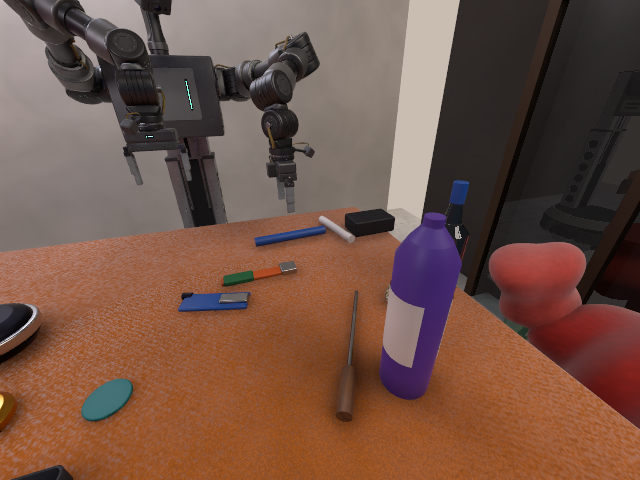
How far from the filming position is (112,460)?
312 mm

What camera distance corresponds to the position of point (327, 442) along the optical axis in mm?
325

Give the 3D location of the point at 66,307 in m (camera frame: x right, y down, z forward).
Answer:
(-0.536, 0.143, 0.554)

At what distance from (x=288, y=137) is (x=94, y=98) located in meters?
0.771

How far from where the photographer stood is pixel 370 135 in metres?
2.364

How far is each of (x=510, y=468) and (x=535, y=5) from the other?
1.821 meters

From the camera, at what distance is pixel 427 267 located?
0.272 m

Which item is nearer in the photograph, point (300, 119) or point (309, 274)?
point (309, 274)

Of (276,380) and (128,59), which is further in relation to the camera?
(128,59)

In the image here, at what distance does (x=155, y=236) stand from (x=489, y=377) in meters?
0.939

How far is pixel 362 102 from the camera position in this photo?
2217 mm

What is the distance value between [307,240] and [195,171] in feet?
2.595

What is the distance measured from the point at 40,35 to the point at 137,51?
0.994ft

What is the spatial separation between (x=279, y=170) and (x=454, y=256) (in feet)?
1.663

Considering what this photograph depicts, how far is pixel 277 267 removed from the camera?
65.7 centimetres

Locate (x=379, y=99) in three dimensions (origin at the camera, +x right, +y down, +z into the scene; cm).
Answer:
(51.1, -120.6, 224.9)

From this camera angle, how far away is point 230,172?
84.43 inches

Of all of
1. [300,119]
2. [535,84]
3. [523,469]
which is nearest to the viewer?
[523,469]

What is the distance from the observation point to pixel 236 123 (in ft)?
6.575

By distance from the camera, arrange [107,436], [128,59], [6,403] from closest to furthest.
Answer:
1. [107,436]
2. [6,403]
3. [128,59]

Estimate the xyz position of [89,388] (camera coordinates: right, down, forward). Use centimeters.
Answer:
(-34.6, 22.3, 39.3)

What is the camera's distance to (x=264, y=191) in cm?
229.6

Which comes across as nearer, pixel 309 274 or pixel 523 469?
pixel 523 469
